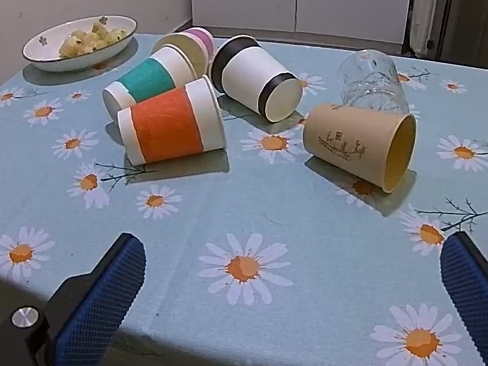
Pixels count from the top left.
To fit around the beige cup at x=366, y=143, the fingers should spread 5.7 centimeters.
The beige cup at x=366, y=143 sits 30.9 centimeters from the camera.
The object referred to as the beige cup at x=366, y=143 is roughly 10.2 centimeters long.
